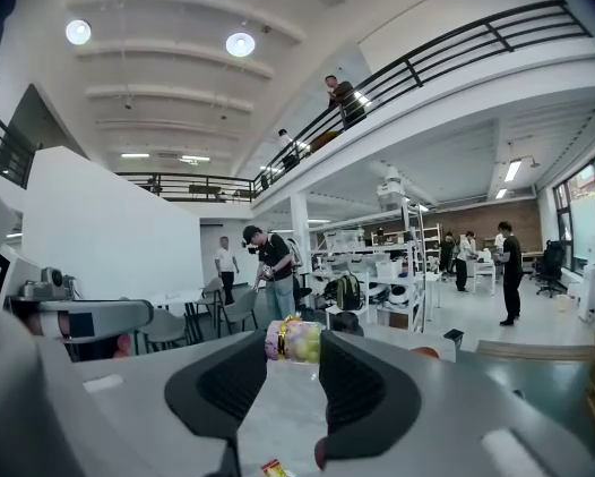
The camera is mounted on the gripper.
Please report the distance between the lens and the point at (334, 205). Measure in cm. Approx. 487.4 cm
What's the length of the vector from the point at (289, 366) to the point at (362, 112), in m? Approx. 3.114 m
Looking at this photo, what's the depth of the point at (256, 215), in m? Approx. 4.955 m
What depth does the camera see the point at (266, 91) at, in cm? Approx. 417.2 cm
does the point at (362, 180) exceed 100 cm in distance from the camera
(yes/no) Yes
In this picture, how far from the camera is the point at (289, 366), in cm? Approx. 58.6 cm
